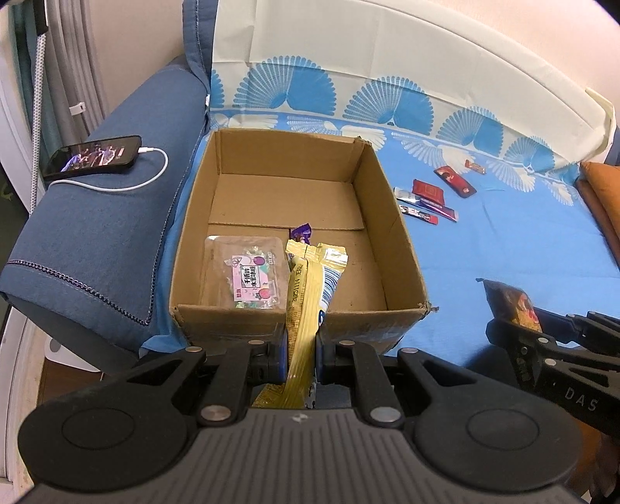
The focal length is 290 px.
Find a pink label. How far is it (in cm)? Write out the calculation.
Position in the image: (250, 280)
Opposite edges: (232, 279), (267, 277)
Size in the image = √((267 - 232)² + (279 - 277)²) = 35 px
Actual size ≈ 4.9 cm
Distance = focal length × actual size / size in the image = 290 × 4.9 / 35 = 40.6 cm
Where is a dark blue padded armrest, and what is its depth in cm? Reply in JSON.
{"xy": [80, 271], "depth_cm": 24.9}
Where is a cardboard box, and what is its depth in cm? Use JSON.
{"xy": [261, 182], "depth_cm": 53.0}
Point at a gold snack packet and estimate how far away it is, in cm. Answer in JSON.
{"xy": [317, 270], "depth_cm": 15.8}
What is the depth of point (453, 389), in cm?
6.4
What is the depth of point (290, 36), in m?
0.558
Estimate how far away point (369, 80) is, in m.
0.651
